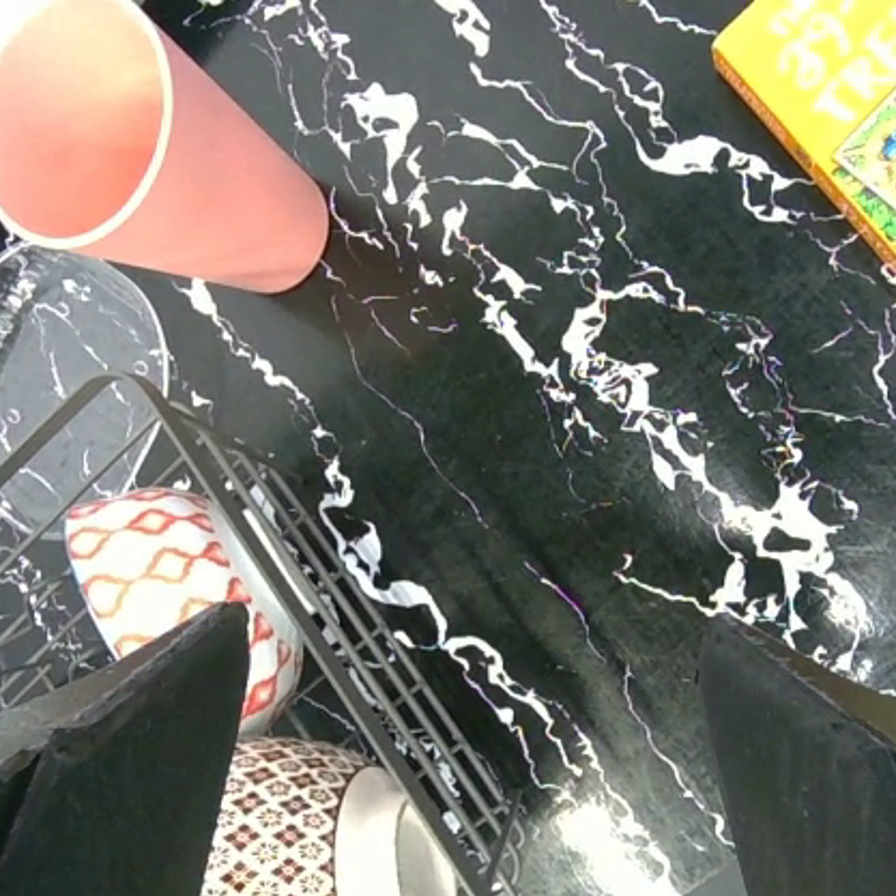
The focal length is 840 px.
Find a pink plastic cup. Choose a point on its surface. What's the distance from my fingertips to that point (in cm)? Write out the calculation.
Where the fingertips would meet: at (464, 634), depth ≈ 14.9 cm
Pink plastic cup: at (119, 155), depth ≈ 34.7 cm
Ahead = object depth − fingertip depth = 34.7 − 14.9 = 19.8 cm
Right of the fingertips ≈ -14.6 cm
Down from the fingertips ≈ -17.3 cm
Total distance = √(ahead² + right² + down²) = √(19.8² + (-14.6)² + (-17.3)²) = 30.1 cm
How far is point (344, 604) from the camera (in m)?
0.38
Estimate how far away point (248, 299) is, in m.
0.41
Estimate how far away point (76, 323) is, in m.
0.45
